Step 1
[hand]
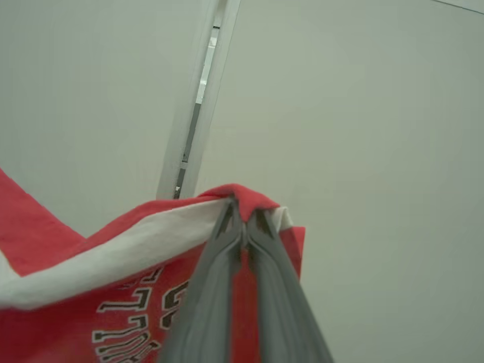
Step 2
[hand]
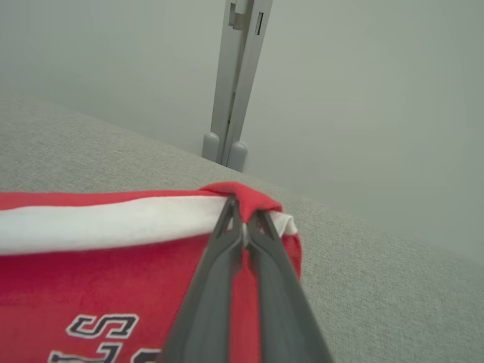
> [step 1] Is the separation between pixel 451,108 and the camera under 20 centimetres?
No
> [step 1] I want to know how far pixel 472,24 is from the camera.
Pixel 472,24 sits about 56 centimetres away.
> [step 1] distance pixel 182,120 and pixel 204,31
Close to 20 centimetres.
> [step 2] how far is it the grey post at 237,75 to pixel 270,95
Roughly 8 centimetres in a straight line.
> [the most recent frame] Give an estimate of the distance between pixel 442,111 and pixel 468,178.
About 16 centimetres apart.
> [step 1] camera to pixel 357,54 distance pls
Looks like 57 centimetres.
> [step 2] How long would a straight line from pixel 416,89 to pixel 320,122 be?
Looks like 17 centimetres.
